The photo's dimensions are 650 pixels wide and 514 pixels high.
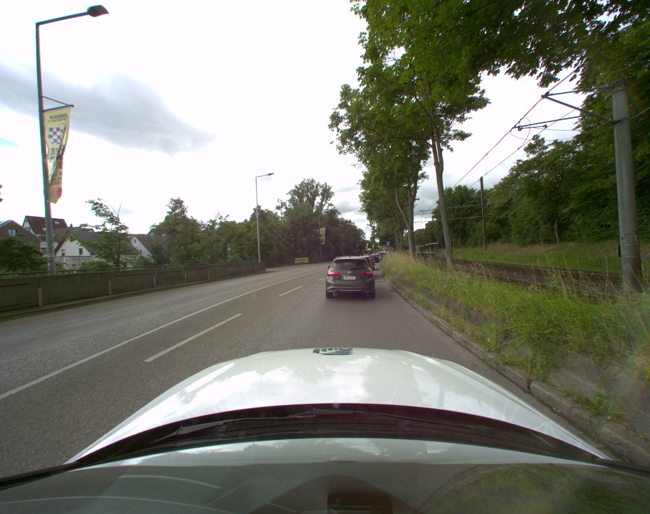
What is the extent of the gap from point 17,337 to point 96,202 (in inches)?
636

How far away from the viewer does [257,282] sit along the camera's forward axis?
567 inches

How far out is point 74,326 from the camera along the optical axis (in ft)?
18.6

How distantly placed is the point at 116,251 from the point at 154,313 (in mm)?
16794

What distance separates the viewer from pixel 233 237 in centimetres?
3343

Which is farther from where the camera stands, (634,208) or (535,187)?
(535,187)

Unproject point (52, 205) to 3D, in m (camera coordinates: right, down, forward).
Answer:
(-10.34, -1.82, 9.07)

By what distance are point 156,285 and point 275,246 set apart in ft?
102

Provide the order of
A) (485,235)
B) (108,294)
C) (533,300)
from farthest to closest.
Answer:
(485,235) > (108,294) > (533,300)

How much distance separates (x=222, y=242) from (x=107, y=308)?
2733cm

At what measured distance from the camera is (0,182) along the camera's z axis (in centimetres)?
1163

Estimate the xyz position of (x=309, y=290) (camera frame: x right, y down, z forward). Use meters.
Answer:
(-0.90, 1.53, 10.89)

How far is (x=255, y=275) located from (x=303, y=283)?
8.41 m

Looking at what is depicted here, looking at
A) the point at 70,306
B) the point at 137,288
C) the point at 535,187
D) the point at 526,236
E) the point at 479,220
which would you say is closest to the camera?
the point at 70,306

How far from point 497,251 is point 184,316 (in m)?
34.8

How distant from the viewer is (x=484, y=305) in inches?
178

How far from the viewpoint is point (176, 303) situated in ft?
27.4

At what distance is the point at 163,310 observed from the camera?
704 cm

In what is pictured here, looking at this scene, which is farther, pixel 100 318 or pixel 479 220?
pixel 479 220

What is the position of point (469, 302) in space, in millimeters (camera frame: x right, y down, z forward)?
(2891, 950, 5014)

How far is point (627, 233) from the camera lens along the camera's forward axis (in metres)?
7.94

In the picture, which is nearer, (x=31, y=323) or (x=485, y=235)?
(x=31, y=323)

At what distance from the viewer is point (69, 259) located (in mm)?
44853
